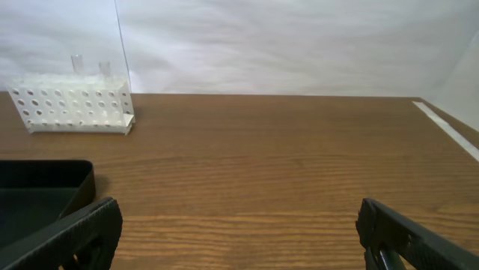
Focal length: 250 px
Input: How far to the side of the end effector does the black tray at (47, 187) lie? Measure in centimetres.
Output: Something like 26.6 cm to the left.
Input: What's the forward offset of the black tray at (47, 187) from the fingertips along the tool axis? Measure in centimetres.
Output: Around 14.7 cm to go.
